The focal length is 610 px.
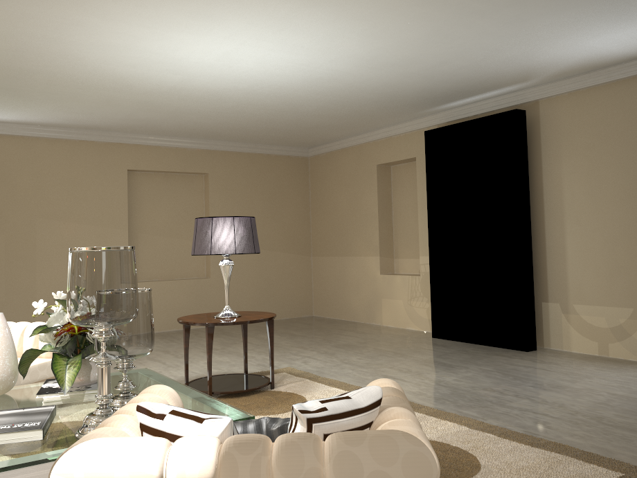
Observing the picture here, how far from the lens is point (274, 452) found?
1363 millimetres

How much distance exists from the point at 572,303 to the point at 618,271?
1.68 feet

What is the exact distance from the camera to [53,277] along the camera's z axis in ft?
22.2

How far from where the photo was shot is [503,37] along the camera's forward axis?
413 cm

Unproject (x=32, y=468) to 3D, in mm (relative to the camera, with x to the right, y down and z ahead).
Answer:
(-920, 736, 2012)

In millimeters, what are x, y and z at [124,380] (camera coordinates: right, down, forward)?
(-796, 581, 2557)

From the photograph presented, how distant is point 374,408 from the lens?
5.18 ft

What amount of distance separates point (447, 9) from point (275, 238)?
5.11m

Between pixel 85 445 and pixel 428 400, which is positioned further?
pixel 428 400

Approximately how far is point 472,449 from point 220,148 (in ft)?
19.0

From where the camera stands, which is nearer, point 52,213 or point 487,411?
point 487,411

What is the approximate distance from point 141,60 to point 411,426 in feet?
12.5

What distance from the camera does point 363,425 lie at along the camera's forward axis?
5.07 ft

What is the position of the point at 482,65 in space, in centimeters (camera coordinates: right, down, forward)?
(130, -137, 479)

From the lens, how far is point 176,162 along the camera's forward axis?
758 centimetres

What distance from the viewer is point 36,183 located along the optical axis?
6687 millimetres

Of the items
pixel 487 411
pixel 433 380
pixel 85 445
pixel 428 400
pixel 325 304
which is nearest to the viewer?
pixel 85 445

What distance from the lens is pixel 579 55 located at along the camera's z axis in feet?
15.0

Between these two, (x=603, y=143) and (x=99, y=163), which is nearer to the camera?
(x=603, y=143)

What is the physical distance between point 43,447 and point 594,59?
5.64m

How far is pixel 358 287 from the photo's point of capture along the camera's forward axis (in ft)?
25.6

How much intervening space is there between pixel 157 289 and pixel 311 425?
627 centimetres

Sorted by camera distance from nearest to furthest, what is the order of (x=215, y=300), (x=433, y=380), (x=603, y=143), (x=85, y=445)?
1. (x=85, y=445)
2. (x=433, y=380)
3. (x=603, y=143)
4. (x=215, y=300)
